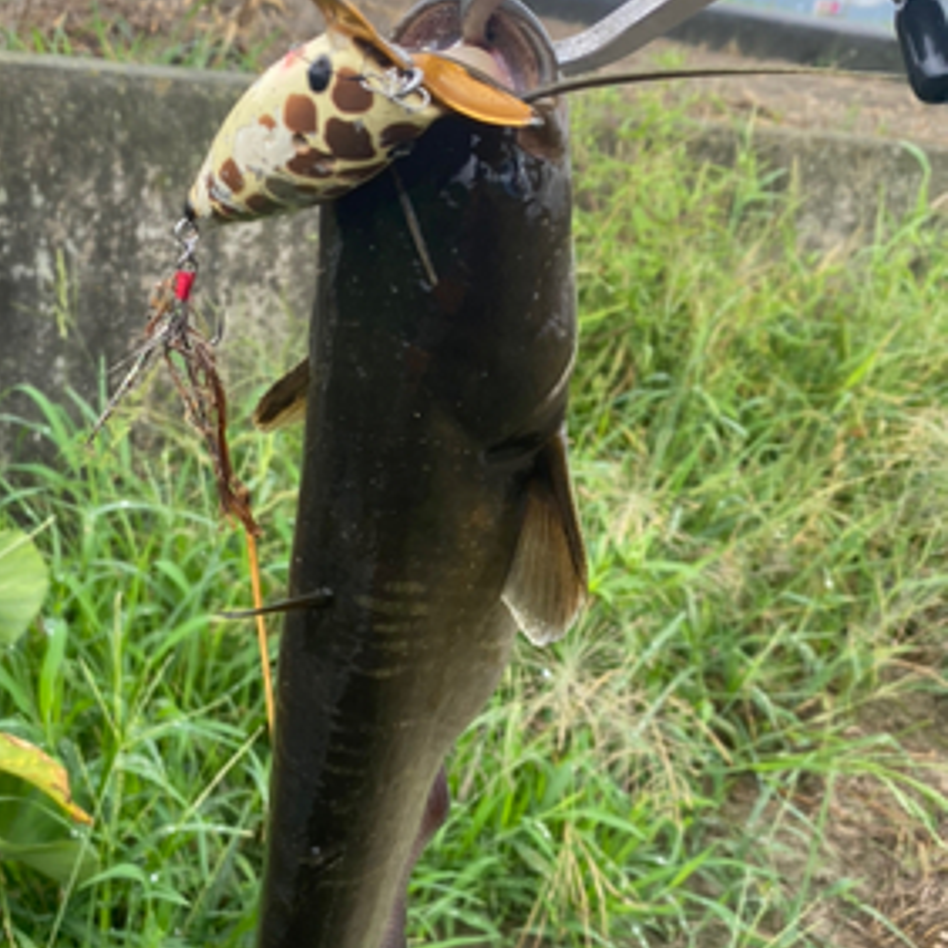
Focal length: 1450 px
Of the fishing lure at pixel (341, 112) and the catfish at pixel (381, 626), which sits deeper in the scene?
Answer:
I'd go with the catfish.
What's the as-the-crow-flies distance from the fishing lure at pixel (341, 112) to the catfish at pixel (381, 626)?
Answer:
Straight line: 178 millimetres.
